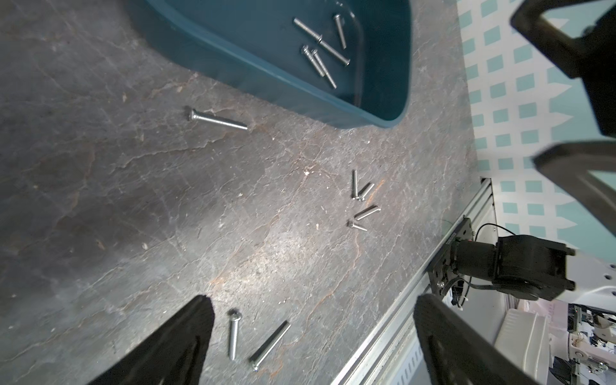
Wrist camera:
Q1. Across and up/down, how far is the dark teal storage box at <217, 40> from where the TCP is pointing? Roughly is fine. Don't use digits.
A1. Forty-seven millimetres to the left, one hundred one millimetres up.

Q2. In the left-right direction, how far is the screw at <315, 52> from the fingers? Roughly is fine. Don't use digits.
A2. Five millimetres to the right.

Q3. From the tips of the fingers, how far forward along the approach axis is the screw at <315, 52>? Roughly is fine. Don't use digits.
A3. One hundred ninety-one millimetres.

Q4. Tell me how much farther the gripper must advance to line up with the dark teal storage box. Roughly is fine. Don't use digits.
A4. Sixty-six millimetres.

